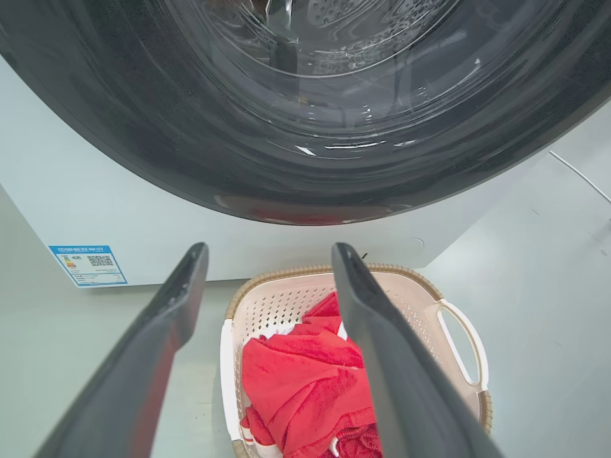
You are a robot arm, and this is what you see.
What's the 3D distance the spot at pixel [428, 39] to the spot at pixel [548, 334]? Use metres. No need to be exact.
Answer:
0.70 metres
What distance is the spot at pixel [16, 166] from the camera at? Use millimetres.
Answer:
262 millimetres
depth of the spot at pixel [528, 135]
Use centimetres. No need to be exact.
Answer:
33 centimetres
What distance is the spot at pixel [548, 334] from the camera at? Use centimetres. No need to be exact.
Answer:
70 centimetres
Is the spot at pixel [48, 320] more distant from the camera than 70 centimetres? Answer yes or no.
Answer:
No
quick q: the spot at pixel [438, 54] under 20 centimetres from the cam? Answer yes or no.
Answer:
No
